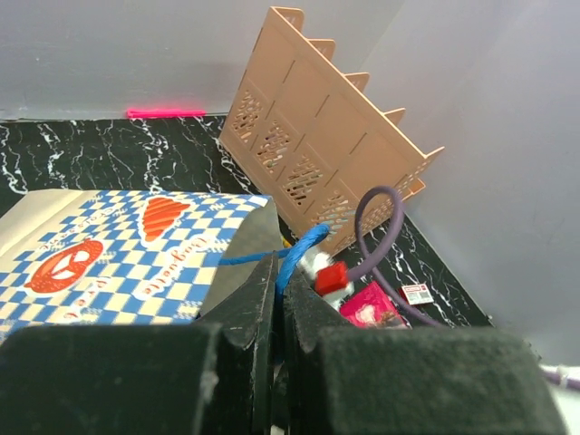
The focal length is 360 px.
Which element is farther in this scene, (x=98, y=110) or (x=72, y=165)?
(x=98, y=110)

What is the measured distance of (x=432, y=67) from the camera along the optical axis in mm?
782

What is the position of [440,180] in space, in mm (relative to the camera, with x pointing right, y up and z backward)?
(363, 90, -813)

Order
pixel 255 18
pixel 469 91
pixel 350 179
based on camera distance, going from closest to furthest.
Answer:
pixel 350 179 < pixel 255 18 < pixel 469 91

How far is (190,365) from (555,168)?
0.799 m

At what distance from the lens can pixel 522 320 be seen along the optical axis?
2.436 feet

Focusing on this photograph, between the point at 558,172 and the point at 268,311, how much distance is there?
755mm

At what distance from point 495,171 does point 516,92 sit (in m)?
0.153

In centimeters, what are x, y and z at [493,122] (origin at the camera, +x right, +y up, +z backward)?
(42.1, 19.5, -70.3)

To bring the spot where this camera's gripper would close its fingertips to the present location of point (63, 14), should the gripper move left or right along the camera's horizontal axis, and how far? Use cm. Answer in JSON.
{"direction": "left", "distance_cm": 30.4}

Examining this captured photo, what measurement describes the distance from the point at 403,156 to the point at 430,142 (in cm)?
40.8

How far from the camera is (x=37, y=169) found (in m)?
0.511

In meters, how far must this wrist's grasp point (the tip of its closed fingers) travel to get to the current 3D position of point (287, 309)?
0.057

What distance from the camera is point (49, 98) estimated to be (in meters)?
0.563

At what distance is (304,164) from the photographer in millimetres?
583

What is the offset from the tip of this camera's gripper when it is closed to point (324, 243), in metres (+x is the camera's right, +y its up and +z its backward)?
(0.073, -0.021, -0.461)

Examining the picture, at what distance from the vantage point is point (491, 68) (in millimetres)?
688

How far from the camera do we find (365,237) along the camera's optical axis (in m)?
0.731

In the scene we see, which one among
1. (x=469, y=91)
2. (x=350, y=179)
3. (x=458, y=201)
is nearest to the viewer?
(x=350, y=179)

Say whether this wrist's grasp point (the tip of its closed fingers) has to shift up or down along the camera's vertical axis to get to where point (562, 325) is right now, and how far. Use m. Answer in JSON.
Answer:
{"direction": "down", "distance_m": 0.189}

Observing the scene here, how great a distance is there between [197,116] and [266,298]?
70.0cm

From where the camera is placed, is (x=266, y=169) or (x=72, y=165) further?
(x=266, y=169)

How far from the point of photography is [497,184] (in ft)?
2.368

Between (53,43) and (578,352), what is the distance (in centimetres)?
105.8

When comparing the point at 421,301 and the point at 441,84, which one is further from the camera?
the point at 441,84

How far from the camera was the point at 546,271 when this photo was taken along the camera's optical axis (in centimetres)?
69.0

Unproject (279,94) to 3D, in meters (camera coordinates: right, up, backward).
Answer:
(-0.006, 0.201, -0.569)
